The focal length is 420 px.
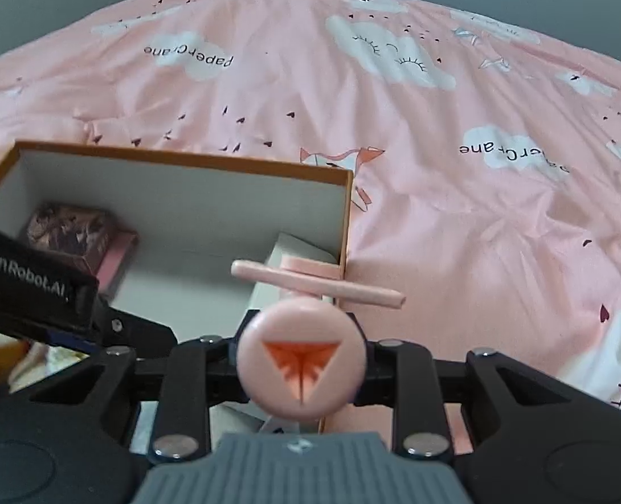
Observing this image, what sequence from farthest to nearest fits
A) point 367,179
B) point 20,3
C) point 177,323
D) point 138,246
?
1. point 20,3
2. point 367,179
3. point 138,246
4. point 177,323

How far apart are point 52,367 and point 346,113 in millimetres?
437

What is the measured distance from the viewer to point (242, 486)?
0.050 meters

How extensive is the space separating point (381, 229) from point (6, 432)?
33.6cm

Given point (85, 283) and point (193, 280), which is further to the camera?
point (193, 280)

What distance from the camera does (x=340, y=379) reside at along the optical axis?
0.291ft

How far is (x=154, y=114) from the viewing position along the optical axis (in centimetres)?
54.0

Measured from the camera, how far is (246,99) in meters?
0.540

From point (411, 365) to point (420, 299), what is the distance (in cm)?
23.0

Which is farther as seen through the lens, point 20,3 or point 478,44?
point 20,3

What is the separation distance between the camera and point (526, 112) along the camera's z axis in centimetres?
61.8

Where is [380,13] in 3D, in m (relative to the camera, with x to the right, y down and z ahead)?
(0.158, -0.520, 0.826)

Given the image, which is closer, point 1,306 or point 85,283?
point 1,306

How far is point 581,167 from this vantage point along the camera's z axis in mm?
507

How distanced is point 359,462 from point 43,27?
1901 mm

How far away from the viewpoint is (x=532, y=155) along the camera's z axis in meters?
0.499

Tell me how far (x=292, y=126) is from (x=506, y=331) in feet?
1.116

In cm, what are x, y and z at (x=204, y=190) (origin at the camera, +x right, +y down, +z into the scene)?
(-8.0, -4.6, 31.5)

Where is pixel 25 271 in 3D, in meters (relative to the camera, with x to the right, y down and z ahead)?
(-0.088, 0.008, 0.111)

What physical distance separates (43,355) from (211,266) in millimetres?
168

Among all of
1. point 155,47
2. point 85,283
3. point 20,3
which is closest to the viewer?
point 85,283

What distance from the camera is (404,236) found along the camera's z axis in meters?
0.354

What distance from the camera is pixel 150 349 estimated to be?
0.568 feet
